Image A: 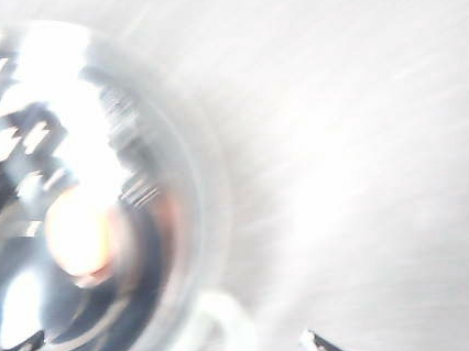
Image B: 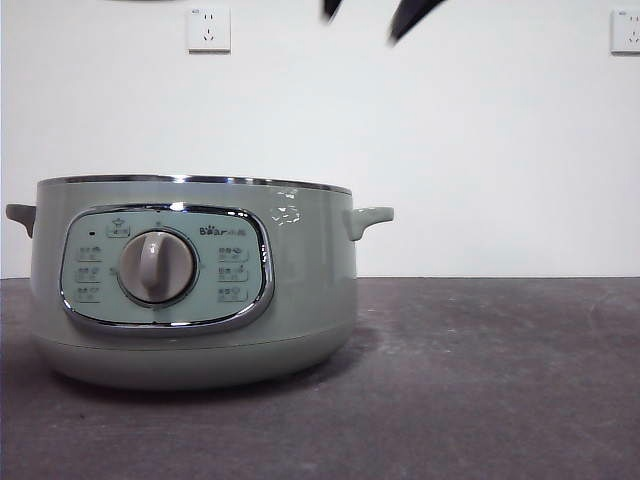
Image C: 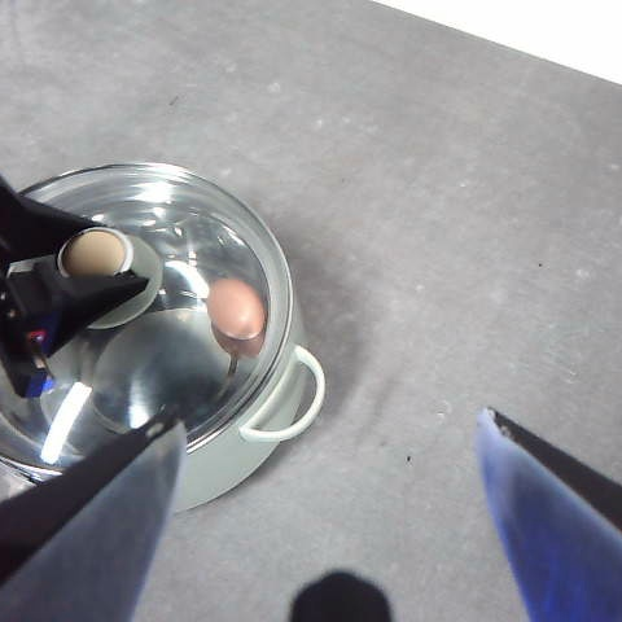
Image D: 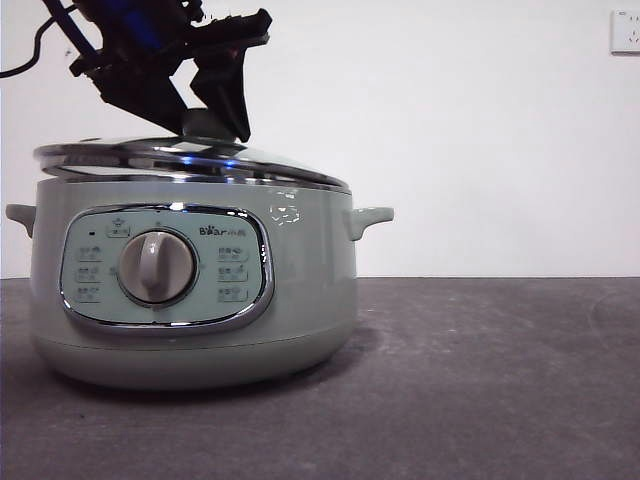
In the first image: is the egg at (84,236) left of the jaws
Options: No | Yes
Yes
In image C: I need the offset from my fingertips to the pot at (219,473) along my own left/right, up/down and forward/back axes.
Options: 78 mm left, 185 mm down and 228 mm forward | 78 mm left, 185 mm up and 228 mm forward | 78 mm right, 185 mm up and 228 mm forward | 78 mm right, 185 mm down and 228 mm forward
78 mm left, 185 mm down and 228 mm forward
